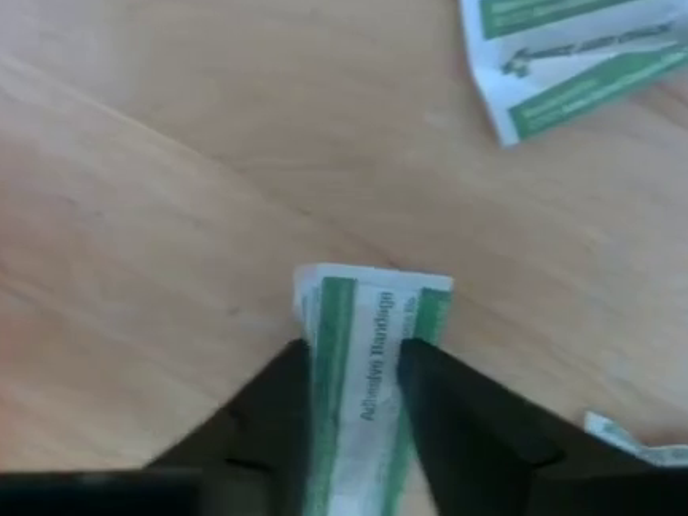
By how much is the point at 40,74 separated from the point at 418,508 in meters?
0.10

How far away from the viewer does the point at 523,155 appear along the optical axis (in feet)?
0.27

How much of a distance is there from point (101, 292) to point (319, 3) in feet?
0.20

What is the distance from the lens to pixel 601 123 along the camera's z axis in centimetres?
8.3

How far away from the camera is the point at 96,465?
9.6 centimetres

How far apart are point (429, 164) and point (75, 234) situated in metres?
0.06

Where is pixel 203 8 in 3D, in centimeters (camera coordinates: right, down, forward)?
(-2.1, -3.8, 7.7)

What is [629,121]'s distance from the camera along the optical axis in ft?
0.27

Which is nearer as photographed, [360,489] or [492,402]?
[492,402]

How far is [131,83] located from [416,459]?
84mm

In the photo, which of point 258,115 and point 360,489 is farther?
point 360,489

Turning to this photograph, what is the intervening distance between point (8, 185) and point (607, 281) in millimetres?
102

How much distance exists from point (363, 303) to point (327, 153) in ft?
0.09

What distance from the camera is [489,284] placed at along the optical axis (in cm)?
8.9

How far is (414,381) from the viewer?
9.4 cm

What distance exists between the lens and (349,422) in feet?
0.32

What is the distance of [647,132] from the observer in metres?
0.08

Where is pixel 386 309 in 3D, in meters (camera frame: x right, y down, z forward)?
(0.007, 0.009, 0.091)

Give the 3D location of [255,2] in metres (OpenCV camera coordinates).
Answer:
(-0.013, -0.038, 0.077)

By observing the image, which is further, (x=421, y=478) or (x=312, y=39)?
(x=421, y=478)

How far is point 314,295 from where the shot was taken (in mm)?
89
